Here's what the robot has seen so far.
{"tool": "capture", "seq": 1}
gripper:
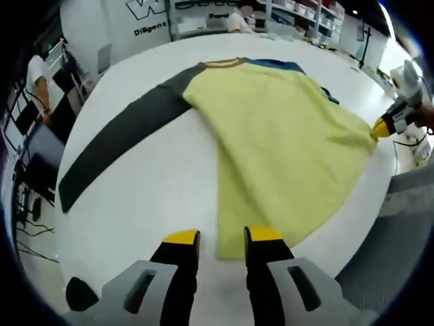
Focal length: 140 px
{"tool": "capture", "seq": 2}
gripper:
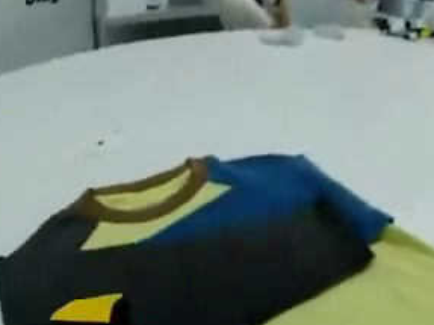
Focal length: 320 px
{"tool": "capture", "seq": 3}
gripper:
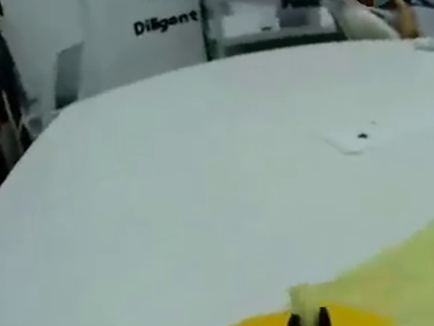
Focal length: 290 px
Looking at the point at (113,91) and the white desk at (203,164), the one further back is the point at (113,91).
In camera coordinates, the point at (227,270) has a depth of 154 millimeters.
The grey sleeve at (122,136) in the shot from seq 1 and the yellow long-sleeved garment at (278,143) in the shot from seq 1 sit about 246 millimeters from each other.
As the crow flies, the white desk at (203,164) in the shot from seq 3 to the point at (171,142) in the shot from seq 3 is 81 millimeters.
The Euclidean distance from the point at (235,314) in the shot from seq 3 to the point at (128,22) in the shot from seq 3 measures 2358 millimeters.
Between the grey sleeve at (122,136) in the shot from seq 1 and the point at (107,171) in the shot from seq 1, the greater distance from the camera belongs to the grey sleeve at (122,136) in the shot from seq 1.
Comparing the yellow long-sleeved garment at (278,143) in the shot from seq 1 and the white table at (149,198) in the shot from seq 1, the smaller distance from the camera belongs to the white table.
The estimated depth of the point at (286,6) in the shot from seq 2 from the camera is 1192 millimeters.
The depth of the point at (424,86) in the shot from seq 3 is 348 millimeters.
